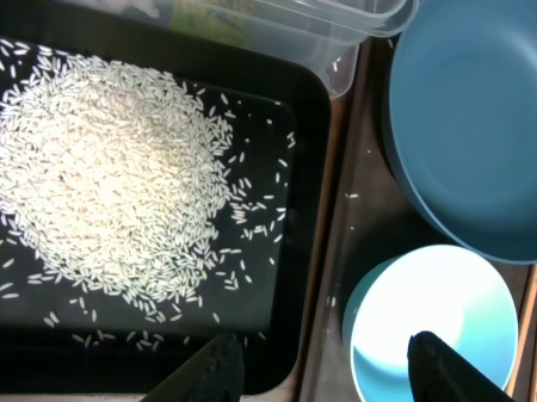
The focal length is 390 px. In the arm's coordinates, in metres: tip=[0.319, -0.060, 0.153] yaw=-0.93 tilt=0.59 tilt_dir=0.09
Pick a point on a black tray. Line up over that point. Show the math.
Black tray: pixel (5, 353)
Going straight down, the gripper lands at: (237, 278)
Offset right in the image ≈ -0.123 m
Offset up in the image ≈ -0.038 m
Image right, in the arm's axes = (cos(yaw), sin(yaw)) = (cos(-0.93), sin(-0.93)) = (0.598, -0.802)
Image up, in the arm's axes = (-sin(yaw), cos(yaw)) = (0.802, 0.598)
Move = offset right * image right + offset up * image up = -0.123 * (0.598, -0.802) + (-0.038) * (0.802, 0.598) = (-0.104, 0.076) m
Goal = tip + move = (0.319, -0.060) + (-0.104, 0.076) = (0.215, 0.016) m
Length of the move = sqrt((-0.104)^2 + 0.076^2) = 0.129 m
Lined up before moving (within 0.02 m)? 0.129 >= 0.02, so no
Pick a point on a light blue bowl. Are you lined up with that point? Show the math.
Light blue bowl: pixel (434, 291)
Going straight down, the gripper lands at: (237, 278)
Offset right in the image ≈ 0.142 m
Offset up in the image ≈ -0.014 m
Image right, in the arm's axes = (cos(yaw), sin(yaw)) = (cos(-0.93), sin(-0.93)) = (0.598, -0.802)
Image up, in the arm's axes = (-sin(yaw), cos(yaw)) = (0.802, 0.598)
Move = offset right * image right + offset up * image up = 0.142 * (0.598, -0.802) + (-0.014) * (0.802, 0.598) = (0.074, -0.122) m
Goal = tip + move = (0.319, -0.060) + (0.074, -0.122) = (0.393, -0.182) m
Length of the move = sqrt(0.074^2 + (-0.122)^2) = 0.143 m
Lined up (within 0.02 m)? 0.143 >= 0.02, so no
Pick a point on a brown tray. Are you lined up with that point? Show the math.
Brown tray: pixel (380, 228)
Going straight down, the gripper lands at: (237, 278)
Offset right in the image ≈ 0.100 m
Offset up in the image ≈ 0.032 m
Image right, in the arm's axes = (cos(yaw), sin(yaw)) = (cos(-0.93), sin(-0.93)) = (0.598, -0.802)
Image up, in the arm's axes = (-sin(yaw), cos(yaw)) = (0.802, 0.598)
Move = offset right * image right + offset up * image up = 0.100 * (0.598, -0.802) + 0.032 * (0.802, 0.598) = (0.085, -0.061) m
Goal = tip + move = (0.319, -0.060) + (0.085, -0.061) = (0.404, -0.121) m
Length of the move = sqrt(0.085^2 + (-0.061)^2) = 0.105 m
Lined up (within 0.02 m)? 0.105 >= 0.02, so no
